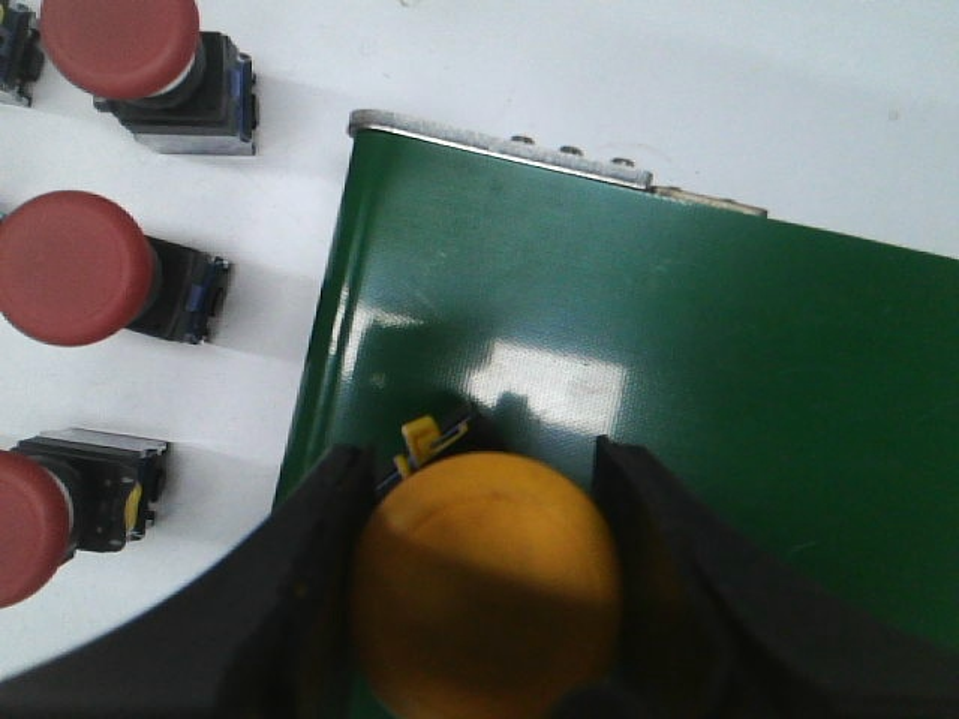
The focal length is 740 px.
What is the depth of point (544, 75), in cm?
26.8
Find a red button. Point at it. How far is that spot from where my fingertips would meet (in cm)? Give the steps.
Where the fingertips would meet: pixel (478, 538), depth ≈ 11.6 cm
Red button: pixel (78, 261), depth ≈ 18.0 cm
Forward = object depth − fingertip depth = 18.0 − 11.6 = 6.4 cm
Right of the fingertips ≈ -9.7 cm
Down from the fingertips ≈ -4.9 cm
Distance = √(forward² + right² + down²) = √(6.4² + (-9.7)² + (-4.9)²) = 12.6 cm
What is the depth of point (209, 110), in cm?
22.0
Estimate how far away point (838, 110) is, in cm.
27.4
